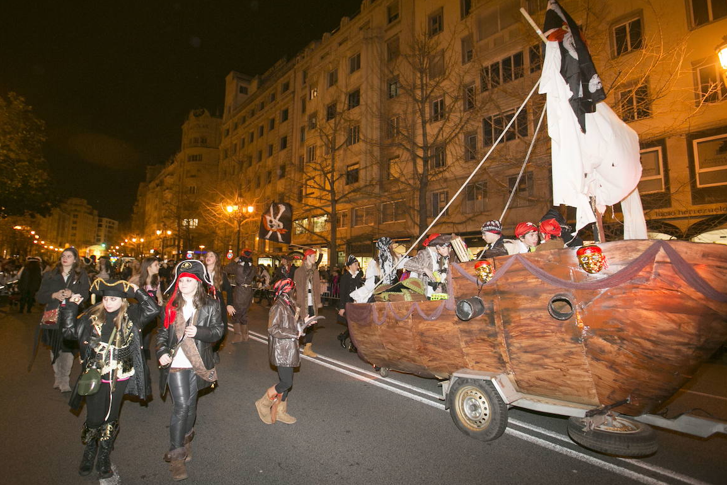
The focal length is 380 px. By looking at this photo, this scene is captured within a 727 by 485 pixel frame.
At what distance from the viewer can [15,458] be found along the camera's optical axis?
3673mm

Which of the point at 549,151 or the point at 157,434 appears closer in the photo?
the point at 157,434

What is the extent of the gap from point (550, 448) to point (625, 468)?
65 cm

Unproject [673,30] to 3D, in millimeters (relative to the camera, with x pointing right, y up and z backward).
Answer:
(11388, 7843, -14105)

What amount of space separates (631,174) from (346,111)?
24631 mm

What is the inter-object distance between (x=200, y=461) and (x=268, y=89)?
142 feet

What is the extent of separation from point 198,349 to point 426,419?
2.98 metres

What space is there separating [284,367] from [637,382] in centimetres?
354

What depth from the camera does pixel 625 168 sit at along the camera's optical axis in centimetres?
424

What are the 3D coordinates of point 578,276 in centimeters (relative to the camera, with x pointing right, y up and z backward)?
(186, -28, -339)

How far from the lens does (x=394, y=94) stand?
83.2ft

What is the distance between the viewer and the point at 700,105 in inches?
357

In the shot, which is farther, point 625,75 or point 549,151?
point 549,151

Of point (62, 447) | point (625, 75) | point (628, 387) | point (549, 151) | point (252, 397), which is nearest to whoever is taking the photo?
point (628, 387)

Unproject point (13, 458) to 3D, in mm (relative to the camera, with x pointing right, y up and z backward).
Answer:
(-3399, -2092, -3657)

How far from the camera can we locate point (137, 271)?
9.85m

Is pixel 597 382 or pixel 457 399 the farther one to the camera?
pixel 457 399

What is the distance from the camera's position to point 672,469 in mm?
3826

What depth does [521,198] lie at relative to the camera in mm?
17350

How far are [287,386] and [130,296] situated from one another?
2083 mm

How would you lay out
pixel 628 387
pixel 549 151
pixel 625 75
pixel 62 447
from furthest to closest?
1. pixel 549 151
2. pixel 625 75
3. pixel 62 447
4. pixel 628 387

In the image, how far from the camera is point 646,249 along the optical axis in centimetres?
305

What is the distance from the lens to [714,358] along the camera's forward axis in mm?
8844
